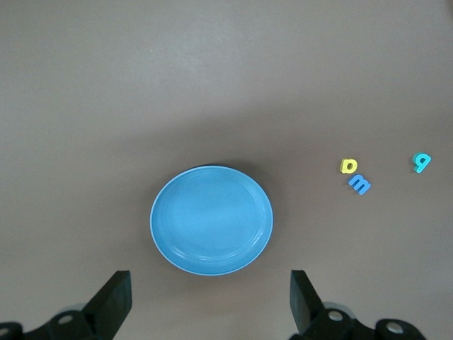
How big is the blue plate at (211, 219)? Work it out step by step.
Real size: about 19.7 cm
Edges: (150, 220), (272, 220)
Size in pixels = 272 - 150 = 122 px
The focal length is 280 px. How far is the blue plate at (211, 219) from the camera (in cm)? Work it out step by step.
Depth = focal length * real size / size in pixels = 280 * 19.7 / 122 = 45.2 cm
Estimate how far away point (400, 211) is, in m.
0.49
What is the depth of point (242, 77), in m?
0.40
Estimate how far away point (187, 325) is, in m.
0.53
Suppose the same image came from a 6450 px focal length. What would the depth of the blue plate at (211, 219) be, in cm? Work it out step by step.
Depth = focal length * real size / size in pixels = 6450 * 19.7 / 122 = 1041.5 cm
